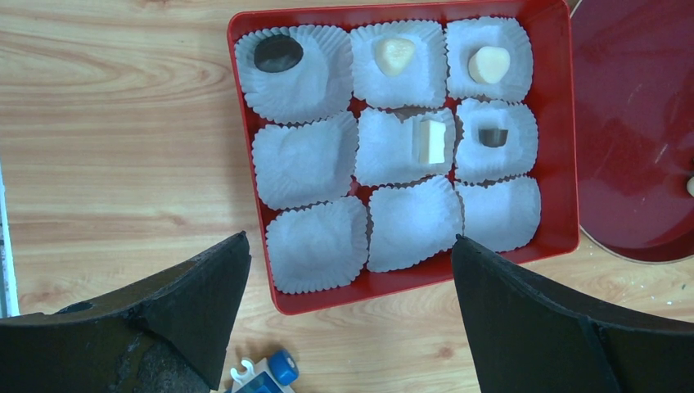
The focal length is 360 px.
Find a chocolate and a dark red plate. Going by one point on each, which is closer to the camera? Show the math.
Chocolate: pixel (278, 53), depth ≈ 25.9 cm
Dark red plate: pixel (634, 33), depth ≈ 34.4 cm
Depths: 25.9 < 34.4
Answer: chocolate
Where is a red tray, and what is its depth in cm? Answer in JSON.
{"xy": [550, 115], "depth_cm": 29.6}
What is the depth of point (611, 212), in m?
0.361
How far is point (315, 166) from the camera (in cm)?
28.8
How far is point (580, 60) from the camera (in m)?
0.334
